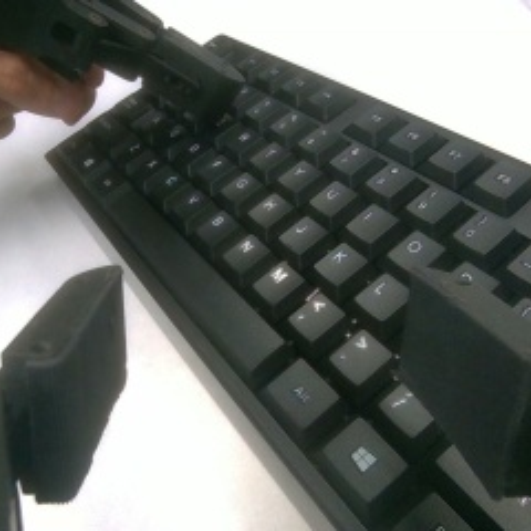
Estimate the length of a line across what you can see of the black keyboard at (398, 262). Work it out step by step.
Physical size ≈ 12.3 cm
Opposite edges: (233, 394), (522, 164)
Apparent size = √((522 - 233)² + (394 - 164)²) = 369 px
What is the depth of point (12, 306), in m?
0.22
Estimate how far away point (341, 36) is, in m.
0.28
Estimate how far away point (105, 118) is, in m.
0.26
